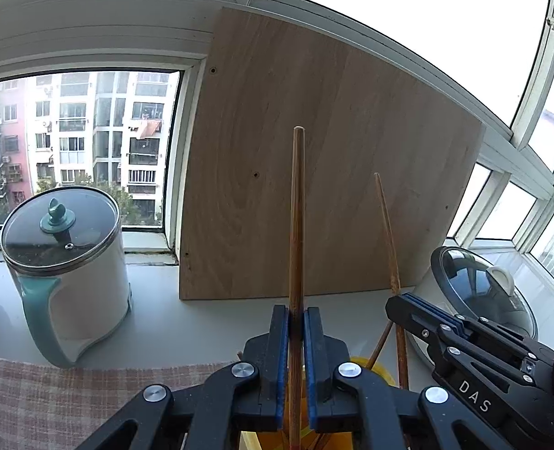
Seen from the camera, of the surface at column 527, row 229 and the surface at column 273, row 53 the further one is the surface at column 527, row 229.
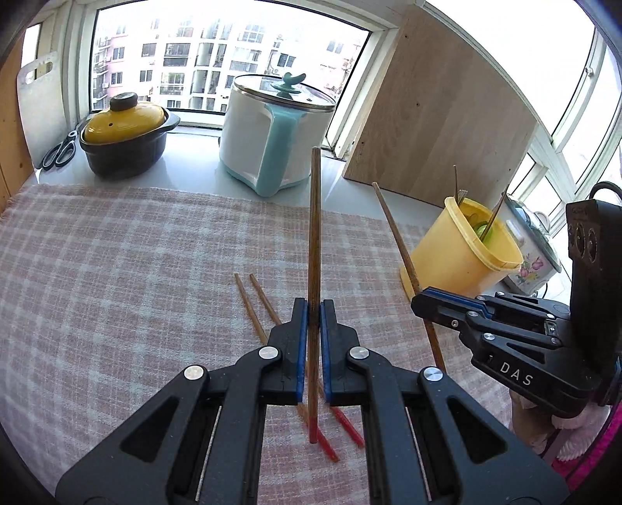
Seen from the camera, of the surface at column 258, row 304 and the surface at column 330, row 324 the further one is the surface at column 258, row 304.
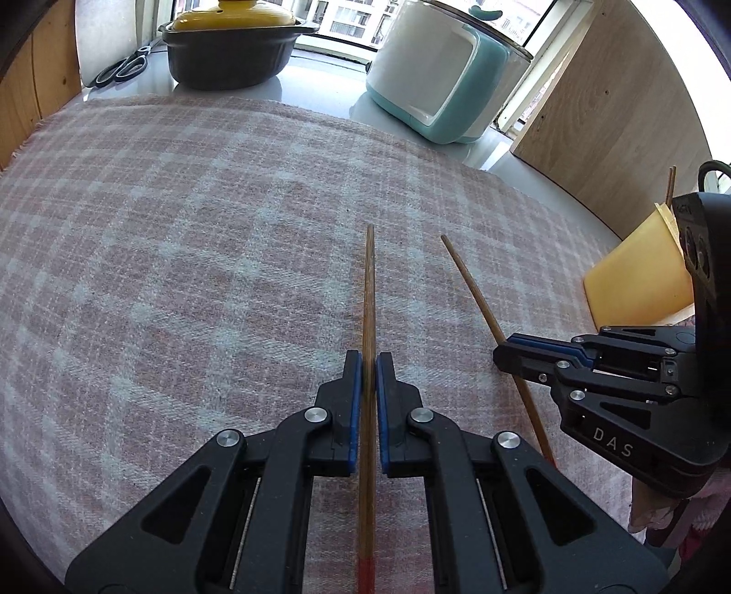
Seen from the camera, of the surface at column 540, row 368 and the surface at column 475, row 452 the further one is the surface at column 540, row 368.
